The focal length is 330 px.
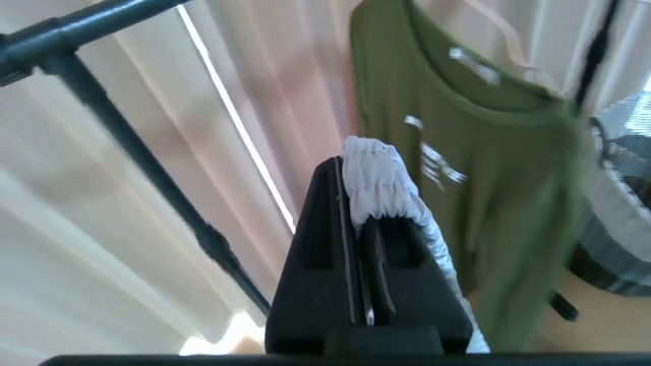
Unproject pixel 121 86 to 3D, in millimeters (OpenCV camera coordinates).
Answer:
(-307, -146, 503)

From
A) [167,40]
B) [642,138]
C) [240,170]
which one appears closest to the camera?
[167,40]

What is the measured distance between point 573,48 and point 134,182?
105.0cm

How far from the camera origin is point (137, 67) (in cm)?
49.2

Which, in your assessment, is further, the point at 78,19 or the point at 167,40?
the point at 167,40

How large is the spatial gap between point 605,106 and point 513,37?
1.704 feet

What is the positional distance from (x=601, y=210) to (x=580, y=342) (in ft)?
1.37

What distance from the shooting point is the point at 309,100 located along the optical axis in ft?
2.08

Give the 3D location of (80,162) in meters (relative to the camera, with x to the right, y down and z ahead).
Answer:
(-0.400, -0.033, 0.544)

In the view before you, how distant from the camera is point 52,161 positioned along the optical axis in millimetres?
524

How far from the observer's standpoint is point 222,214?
734mm

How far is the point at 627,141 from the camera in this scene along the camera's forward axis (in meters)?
0.94

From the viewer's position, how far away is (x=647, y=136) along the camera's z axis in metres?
0.96

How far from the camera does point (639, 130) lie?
0.92m

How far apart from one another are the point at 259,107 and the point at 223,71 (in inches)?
3.57

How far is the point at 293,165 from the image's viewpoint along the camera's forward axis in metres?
0.72

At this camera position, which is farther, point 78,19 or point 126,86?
point 126,86

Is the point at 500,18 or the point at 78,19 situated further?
the point at 500,18

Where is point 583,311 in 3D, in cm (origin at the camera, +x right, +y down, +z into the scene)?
(79.5, 39.6, 99.6)

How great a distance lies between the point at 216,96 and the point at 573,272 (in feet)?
3.94

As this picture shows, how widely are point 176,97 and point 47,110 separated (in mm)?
177

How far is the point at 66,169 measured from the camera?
0.54 meters

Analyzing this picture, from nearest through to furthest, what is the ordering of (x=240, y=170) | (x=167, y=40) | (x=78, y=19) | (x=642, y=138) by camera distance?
(x=78, y=19) → (x=167, y=40) → (x=240, y=170) → (x=642, y=138)
